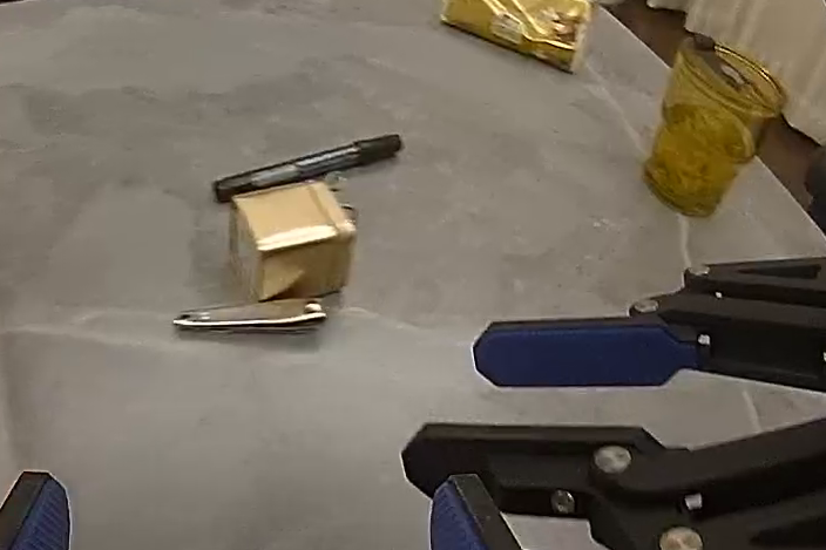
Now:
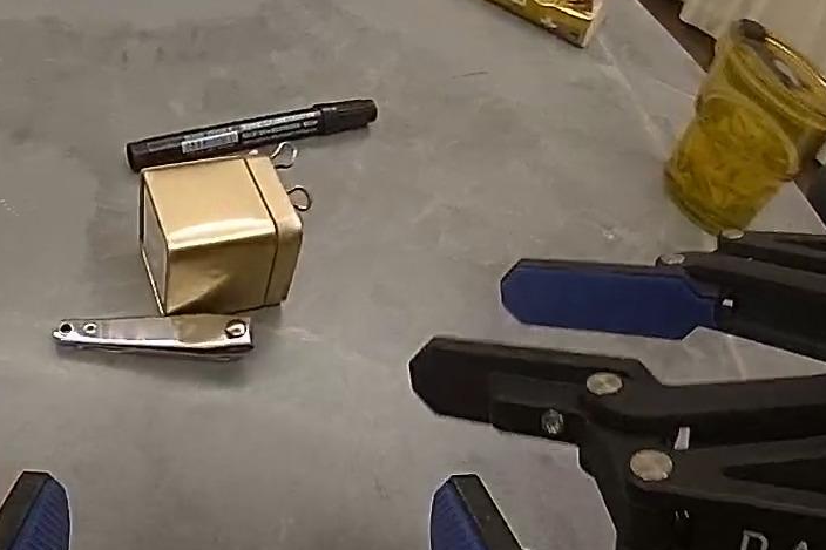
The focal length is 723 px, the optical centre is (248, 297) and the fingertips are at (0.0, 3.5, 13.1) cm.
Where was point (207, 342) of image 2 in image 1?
[292, 318]
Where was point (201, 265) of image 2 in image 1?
[282, 262]
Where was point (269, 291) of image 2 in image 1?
[333, 280]
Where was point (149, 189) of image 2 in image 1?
[239, 210]
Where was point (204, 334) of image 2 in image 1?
[289, 313]
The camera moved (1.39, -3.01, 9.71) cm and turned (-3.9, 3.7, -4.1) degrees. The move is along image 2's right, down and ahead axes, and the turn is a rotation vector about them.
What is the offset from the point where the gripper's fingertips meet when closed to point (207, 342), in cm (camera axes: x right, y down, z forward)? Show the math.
Same point in image 1: (292, 318)
Lens distortion: small
With the camera's turn undone = (292, 318) rotated by (3.9, -3.7, 4.1) degrees = (245, 270)
Disparity in y = 270 - 342 = -72 px
Pixels from centre = 270 - 297 = -27 px
Depth = (focal length * move down - pixels from centre * move ahead) / disparity = (723 * (-3.01) - (-27) * 9.71) / (-72) = (-2176.23 - (-262.17)) / (-72) = -1914.06 / (-72) = 26.6 cm
Right of the camera = (x - centre x) * depth / focal length = (207 - 248) * 26.6 / 723 = -1.5 cm
Down from the camera = (y - centre y) * depth / focal length = (342 - 297) * 26.6 / 723 = 1.7 cm
Offset = (right, down, depth) - fingertips = (-1.5, 1.7, 26.6) - (0.0, 3.5, 13.1) = (-1.5, -1.8, 13.5) cm
If I closed now, would that point be between the fingertips? no
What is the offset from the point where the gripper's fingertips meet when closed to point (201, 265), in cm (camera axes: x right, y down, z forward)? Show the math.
Same point in image 1: (282, 262)
Lens distortion: small
With the camera's turn undone = (282, 262) rotated by (3.9, -3.7, 4.1) degrees = (240, 213)
Disparity in y = 213 - 265 = -52 px
Pixels from centre = 213 - 297 = -84 px
Depth = (focal length * move down - pixels from centre * move ahead) / disparity = (723 * (-3.01) - (-84) * 9.71) / (-52) = (-2176.23 - (-815.64)) / (-52) = -1360.59 / (-52) = 26.2 cm
Right of the camera = (x - centre x) * depth / focal length = (201 - 248) * 26.2 / 723 = -1.7 cm
Down from the camera = (y - centre y) * depth / focal length = (265 - 297) * 26.2 / 723 = -1.2 cm
Offset = (right, down, depth) - fingertips = (-1.7, -1.2, 26.2) - (0.0, 3.5, 13.1) = (-1.7, -4.7, 13.1) cm
If I closed now, would that point be between the fingertips? no
